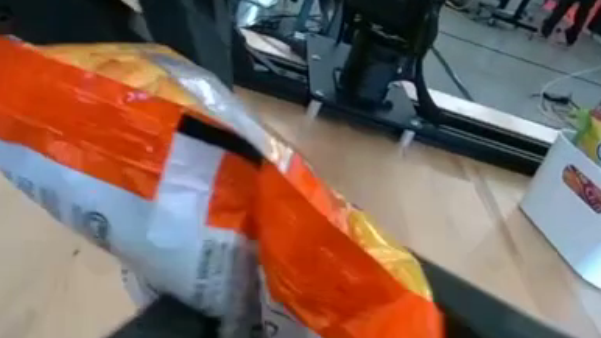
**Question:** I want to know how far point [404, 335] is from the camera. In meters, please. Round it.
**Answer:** 0.07 m.

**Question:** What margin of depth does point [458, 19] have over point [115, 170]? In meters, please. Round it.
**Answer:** 4.57 m.

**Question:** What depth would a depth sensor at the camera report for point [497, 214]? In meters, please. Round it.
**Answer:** 0.50 m.

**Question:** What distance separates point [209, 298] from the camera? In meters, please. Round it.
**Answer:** 0.08 m.

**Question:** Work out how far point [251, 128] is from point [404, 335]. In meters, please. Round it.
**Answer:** 0.04 m.

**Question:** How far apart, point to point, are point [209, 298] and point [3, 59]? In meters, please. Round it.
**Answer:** 0.05 m.

